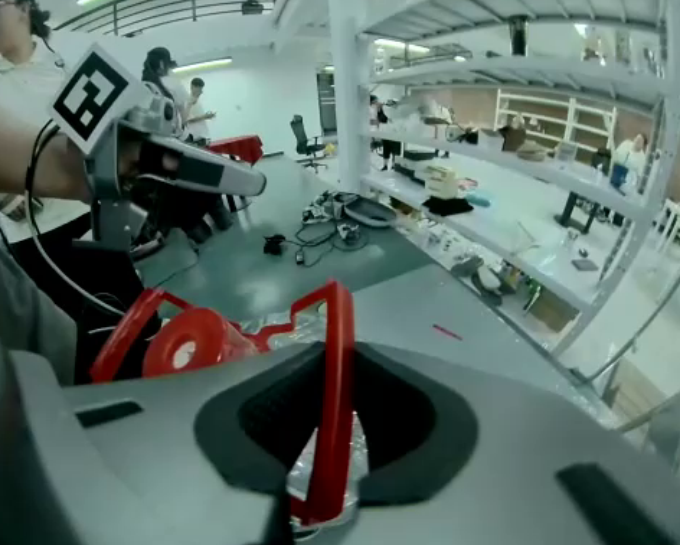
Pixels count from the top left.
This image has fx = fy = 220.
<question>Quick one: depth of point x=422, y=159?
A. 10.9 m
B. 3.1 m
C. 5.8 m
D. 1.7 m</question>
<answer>D</answer>
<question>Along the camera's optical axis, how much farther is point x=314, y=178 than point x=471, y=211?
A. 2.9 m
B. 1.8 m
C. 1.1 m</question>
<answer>B</answer>
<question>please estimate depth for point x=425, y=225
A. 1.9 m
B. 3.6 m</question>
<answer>A</answer>
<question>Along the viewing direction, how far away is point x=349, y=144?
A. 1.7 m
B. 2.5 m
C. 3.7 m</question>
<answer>A</answer>
